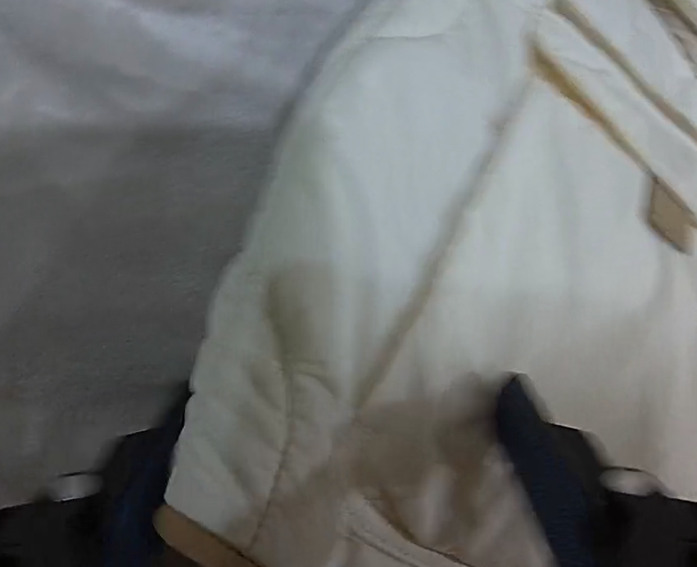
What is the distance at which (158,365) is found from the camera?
0.127 meters

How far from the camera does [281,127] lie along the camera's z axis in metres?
0.154

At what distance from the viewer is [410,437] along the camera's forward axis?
117 millimetres

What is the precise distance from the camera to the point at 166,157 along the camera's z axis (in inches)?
5.41

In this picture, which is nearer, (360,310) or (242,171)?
(360,310)

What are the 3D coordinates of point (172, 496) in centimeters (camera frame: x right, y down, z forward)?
(-3.5, 4.3, 9.1)

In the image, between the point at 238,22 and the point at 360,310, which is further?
the point at 238,22

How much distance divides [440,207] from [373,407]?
0.053 metres

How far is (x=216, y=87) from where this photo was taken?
14.5 cm

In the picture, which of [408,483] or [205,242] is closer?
[408,483]

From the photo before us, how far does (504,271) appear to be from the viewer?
0.444ft

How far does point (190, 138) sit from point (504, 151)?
9.3cm

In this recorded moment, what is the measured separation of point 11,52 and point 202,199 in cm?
8.0

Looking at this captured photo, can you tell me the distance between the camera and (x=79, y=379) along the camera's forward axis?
0.385ft

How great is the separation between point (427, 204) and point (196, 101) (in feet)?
0.254

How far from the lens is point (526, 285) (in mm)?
138

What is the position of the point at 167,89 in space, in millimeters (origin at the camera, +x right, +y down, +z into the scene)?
(-55, -58, 139)

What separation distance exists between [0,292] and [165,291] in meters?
0.047

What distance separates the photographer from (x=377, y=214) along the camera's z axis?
11.9cm

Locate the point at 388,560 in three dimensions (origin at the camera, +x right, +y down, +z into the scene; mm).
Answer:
(10, 68, 110)
